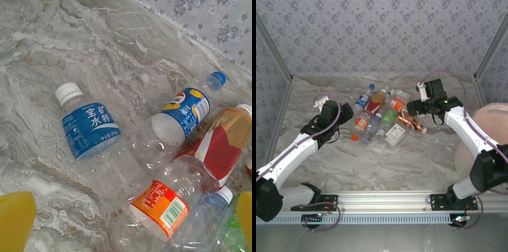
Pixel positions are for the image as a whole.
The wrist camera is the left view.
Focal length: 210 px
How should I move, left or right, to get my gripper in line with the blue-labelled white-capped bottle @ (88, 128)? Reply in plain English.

In the photo, the blue-labelled white-capped bottle @ (88, 128) is found to the left of the gripper.

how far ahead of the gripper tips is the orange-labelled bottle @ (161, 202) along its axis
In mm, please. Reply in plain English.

Depth-wise, along the approach, the orange-labelled bottle @ (161, 202) lies in front of the fingers by 104 mm.

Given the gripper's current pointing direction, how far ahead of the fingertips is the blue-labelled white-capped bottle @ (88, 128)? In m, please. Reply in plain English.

The forward distance from the fingertips along the gripper's axis to the blue-labelled white-capped bottle @ (88, 128) is 0.134 m.

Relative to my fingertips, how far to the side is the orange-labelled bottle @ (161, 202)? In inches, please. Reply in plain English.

The left/right displacement of the orange-labelled bottle @ (161, 202) relative to the tool tip is 1.2 in to the right.

